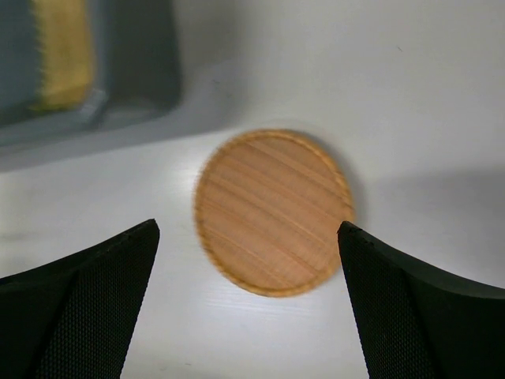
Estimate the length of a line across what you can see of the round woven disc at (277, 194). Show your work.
True span: about 17.9 cm
Edge pixels: (249, 290), (295, 133)
Span in the image = sqrt((295 - 249)^2 + (290 - 133)^2) = 164 px
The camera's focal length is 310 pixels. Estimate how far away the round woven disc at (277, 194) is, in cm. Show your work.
Depth = focal length * true span / span in the image = 310 * 17.9 / 164 = 33.8 cm
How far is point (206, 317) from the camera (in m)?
0.395
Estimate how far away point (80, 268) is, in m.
0.088
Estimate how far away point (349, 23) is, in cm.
30.3
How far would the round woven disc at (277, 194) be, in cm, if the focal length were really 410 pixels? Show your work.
Depth = focal length * true span / span in the image = 410 * 17.9 / 164 = 44.7 cm
